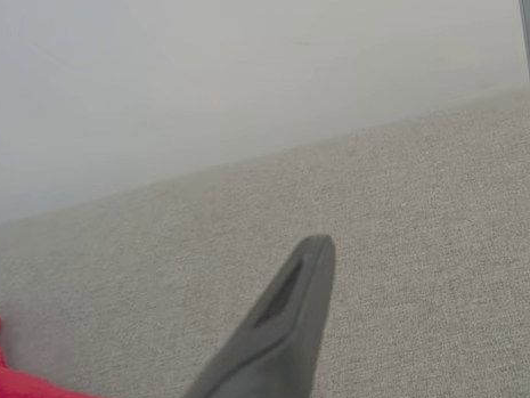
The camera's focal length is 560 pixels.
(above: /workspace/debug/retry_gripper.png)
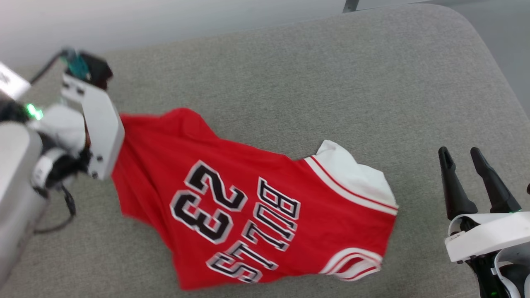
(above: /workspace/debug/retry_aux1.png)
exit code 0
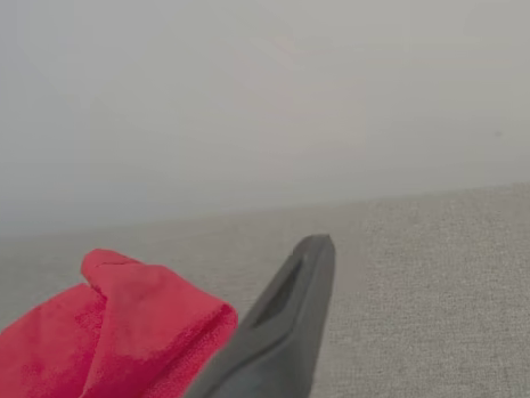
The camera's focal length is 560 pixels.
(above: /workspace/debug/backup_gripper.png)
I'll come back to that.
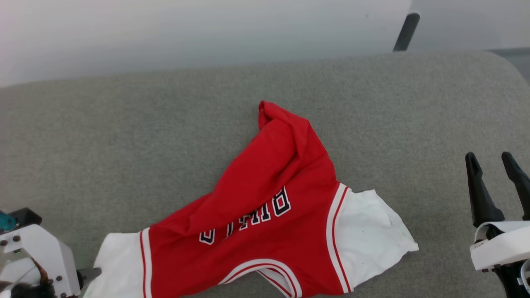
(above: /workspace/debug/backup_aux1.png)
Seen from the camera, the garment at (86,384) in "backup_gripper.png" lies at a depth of 318 mm.
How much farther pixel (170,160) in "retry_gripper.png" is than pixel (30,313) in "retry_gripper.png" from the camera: 286 mm.
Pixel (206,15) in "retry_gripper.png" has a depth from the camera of 595 mm.
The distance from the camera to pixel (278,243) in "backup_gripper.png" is 468 mm.
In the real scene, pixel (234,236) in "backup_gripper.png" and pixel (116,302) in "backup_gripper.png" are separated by 157 mm, point to point.
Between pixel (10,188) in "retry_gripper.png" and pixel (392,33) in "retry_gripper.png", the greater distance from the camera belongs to pixel (10,188) in "retry_gripper.png".
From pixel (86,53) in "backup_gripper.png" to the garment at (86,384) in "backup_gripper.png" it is 426 mm.
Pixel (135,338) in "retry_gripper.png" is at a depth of 354 mm.
